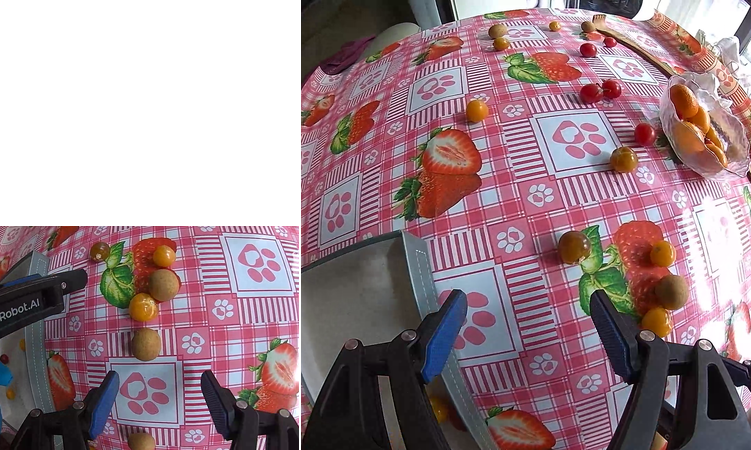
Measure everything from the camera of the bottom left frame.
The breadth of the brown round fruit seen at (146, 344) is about 25 millimeters.
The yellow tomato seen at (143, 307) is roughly 24 millimeters across.
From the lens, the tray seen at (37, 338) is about 161 millimeters away.
